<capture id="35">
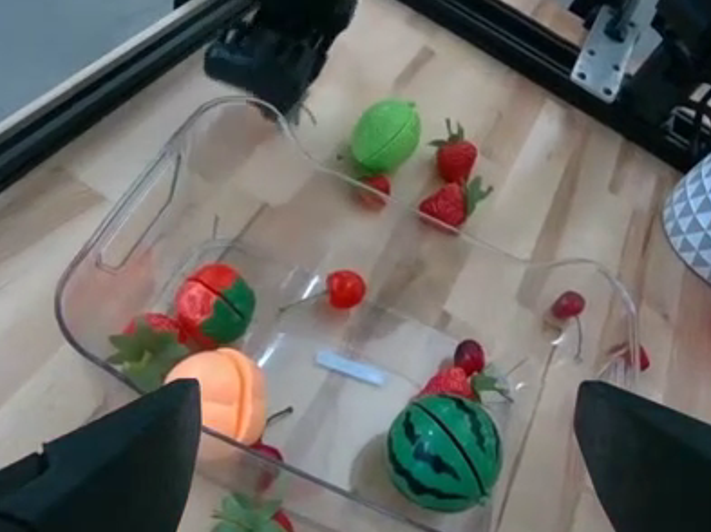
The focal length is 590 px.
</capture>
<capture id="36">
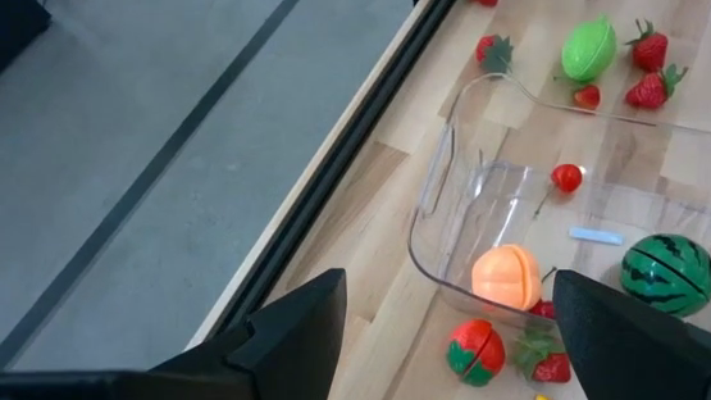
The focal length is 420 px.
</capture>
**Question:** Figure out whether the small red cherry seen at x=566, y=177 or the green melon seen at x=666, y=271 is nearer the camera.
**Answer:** The green melon, it seems.

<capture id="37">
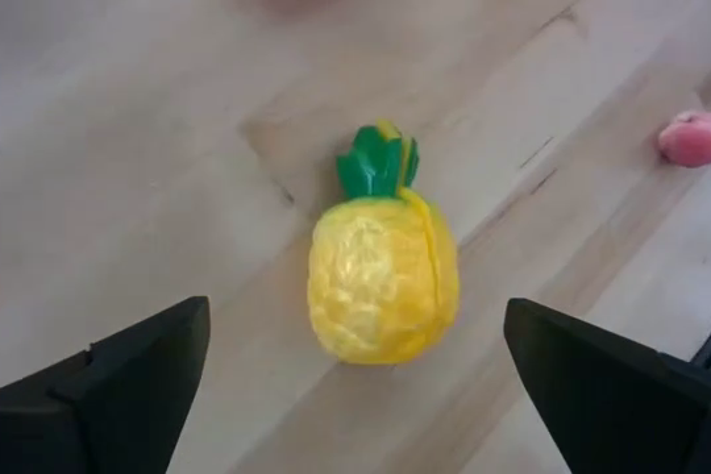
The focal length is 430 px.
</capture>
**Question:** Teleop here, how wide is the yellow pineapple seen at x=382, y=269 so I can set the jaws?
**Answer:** 1.8 inches or so.

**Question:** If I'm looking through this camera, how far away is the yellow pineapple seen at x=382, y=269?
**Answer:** 4.6 inches, roughly.

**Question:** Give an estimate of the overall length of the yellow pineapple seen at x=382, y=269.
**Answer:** It comes to about 3.1 inches.

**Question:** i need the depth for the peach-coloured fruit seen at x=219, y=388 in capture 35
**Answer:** I'd estimate 11.1 inches.

